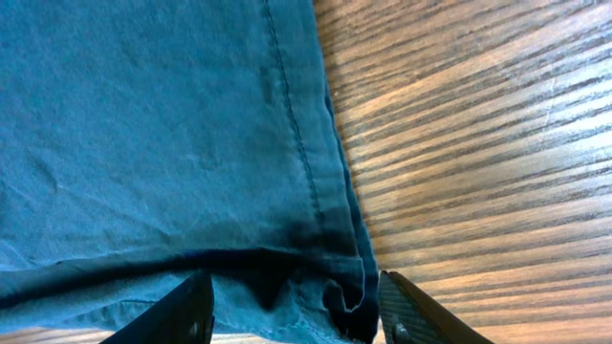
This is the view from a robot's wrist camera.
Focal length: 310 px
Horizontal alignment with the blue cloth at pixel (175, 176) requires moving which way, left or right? Hmm, left.
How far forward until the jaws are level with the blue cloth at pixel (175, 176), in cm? The blue cloth at pixel (175, 176) is 2.7 cm ahead.
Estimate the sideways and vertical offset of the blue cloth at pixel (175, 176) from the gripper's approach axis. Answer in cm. To center the blue cloth at pixel (175, 176) on the tool axis, the gripper moves 4.5 cm left and 2.4 cm up.
